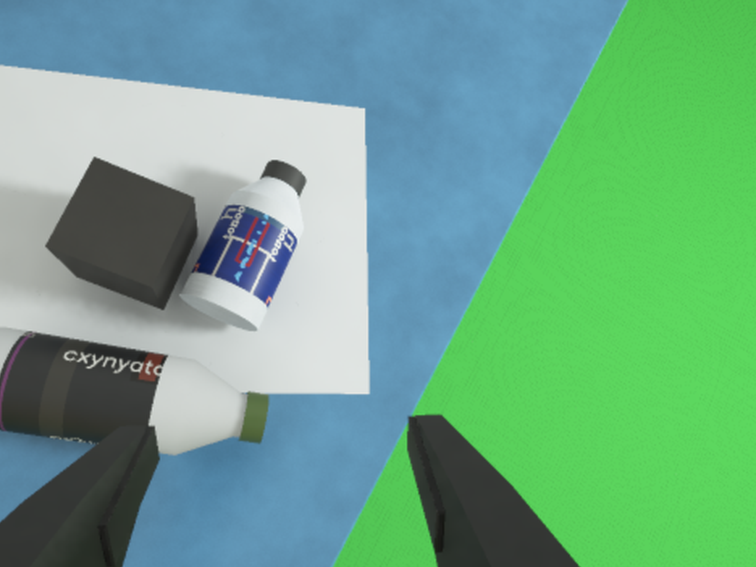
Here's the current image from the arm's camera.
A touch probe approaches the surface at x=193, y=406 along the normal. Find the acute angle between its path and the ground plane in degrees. 64°
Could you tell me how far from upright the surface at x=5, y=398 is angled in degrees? 69°
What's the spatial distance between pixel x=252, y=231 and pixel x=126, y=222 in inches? 2.9 inches
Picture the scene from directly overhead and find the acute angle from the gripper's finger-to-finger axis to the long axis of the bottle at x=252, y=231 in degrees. 66°
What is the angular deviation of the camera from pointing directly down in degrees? 22°
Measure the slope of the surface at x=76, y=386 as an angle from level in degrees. 3°
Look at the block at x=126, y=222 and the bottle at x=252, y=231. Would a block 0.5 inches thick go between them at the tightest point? nope
